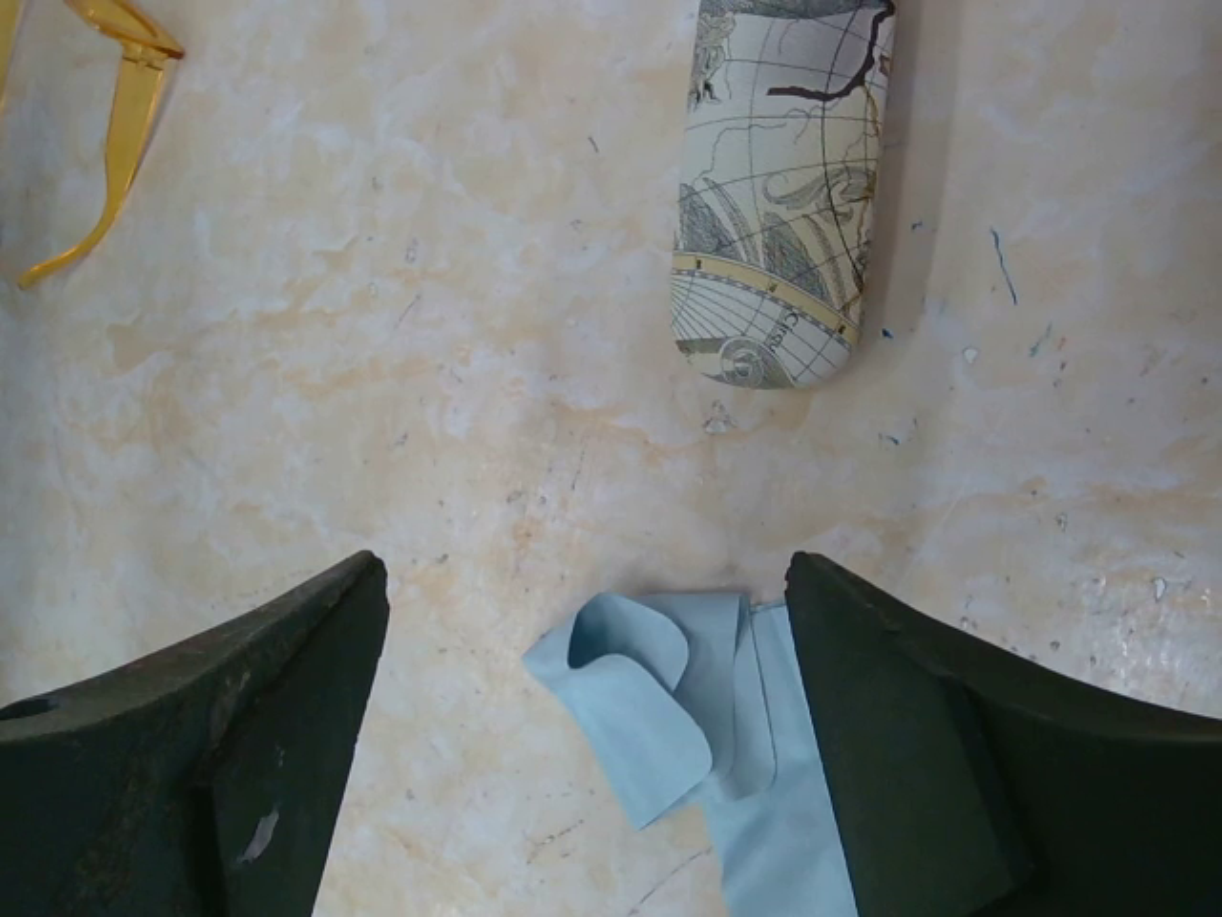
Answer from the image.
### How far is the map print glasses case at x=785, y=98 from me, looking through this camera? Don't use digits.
Two hundred nineteen millimetres.

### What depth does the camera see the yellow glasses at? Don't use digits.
Three hundred sixty-eight millimetres.

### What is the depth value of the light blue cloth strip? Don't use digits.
Two hundred fifty-two millimetres.

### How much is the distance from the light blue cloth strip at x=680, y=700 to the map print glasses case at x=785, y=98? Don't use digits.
One hundred ninety-two millimetres.

